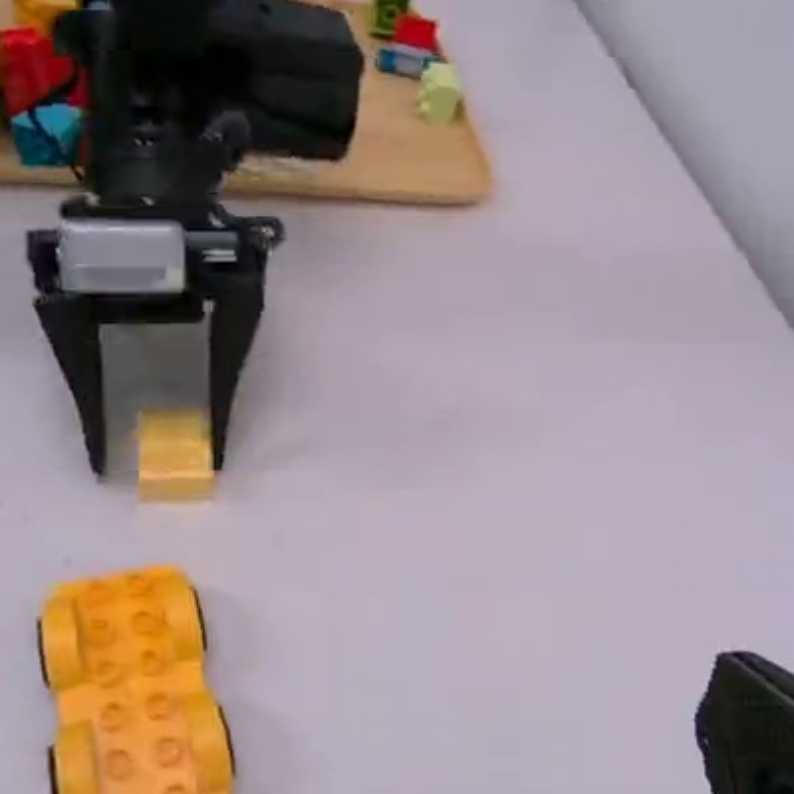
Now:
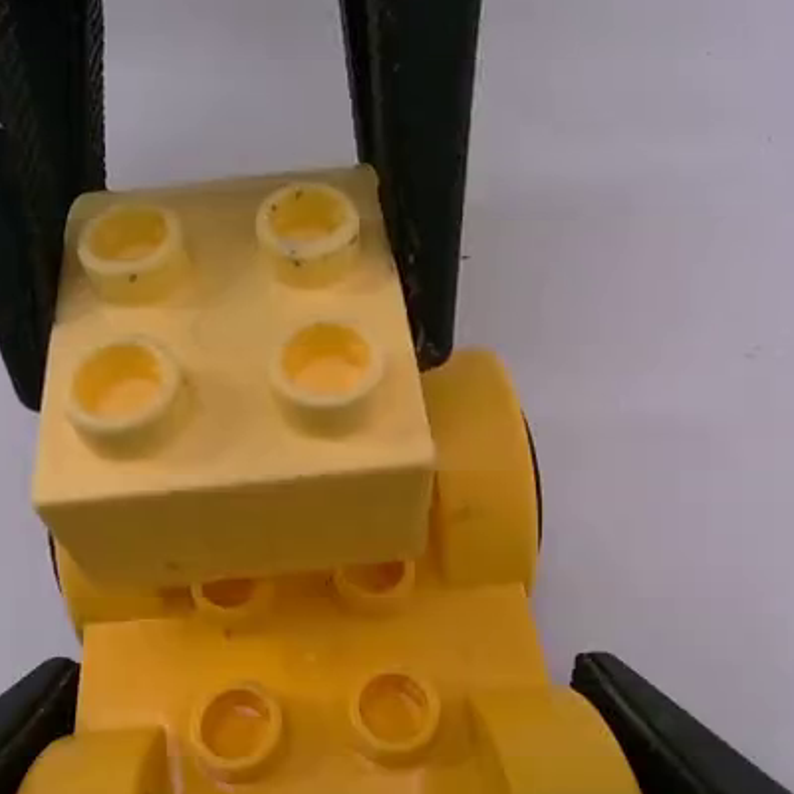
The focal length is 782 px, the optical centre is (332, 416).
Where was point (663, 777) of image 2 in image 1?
on the gripper
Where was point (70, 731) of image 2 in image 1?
on the gripper
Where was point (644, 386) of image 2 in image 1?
[360, 618]
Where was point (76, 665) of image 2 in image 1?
on the gripper
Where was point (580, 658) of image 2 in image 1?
on the gripper
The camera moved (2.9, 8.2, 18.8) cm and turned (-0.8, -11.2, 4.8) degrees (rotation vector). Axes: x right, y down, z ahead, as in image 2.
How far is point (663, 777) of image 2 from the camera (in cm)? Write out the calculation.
Match in image 1: it moves with the camera, so can't triangulate
Depth ≈ 6.9 cm
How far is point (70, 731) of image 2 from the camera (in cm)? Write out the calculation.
Match in image 1: it moves with the camera, so can't triangulate
Depth ≈ 8.4 cm
